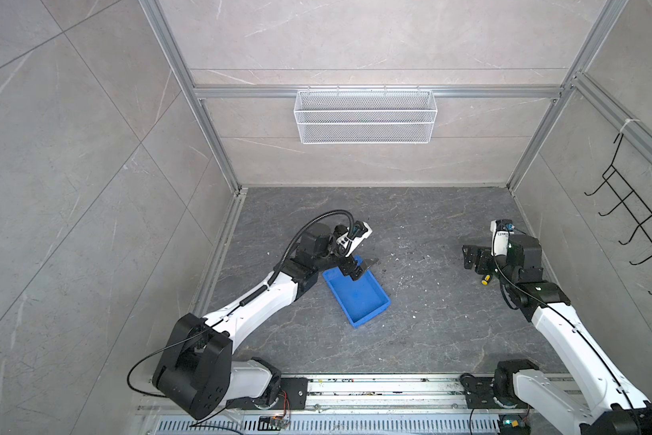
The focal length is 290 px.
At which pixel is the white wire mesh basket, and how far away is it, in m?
(318, 121), 0.959 m
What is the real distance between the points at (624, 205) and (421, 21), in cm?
71.9
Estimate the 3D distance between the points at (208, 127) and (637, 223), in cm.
128.9
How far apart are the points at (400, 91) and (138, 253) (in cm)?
86.0
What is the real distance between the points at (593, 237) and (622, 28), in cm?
57.4
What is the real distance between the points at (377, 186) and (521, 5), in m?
0.737
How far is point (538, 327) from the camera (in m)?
0.548
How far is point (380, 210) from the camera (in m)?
1.156
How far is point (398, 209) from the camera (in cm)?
116.1
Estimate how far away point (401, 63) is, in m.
0.884
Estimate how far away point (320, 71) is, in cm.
89.8
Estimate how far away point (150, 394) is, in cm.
43.4
